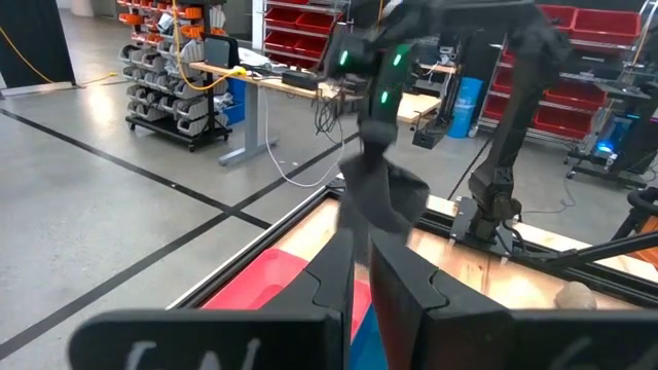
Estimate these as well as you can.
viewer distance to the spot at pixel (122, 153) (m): 2.97
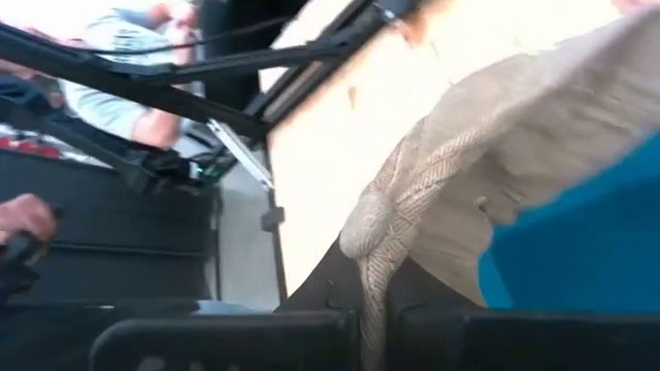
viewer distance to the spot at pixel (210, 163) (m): 0.76
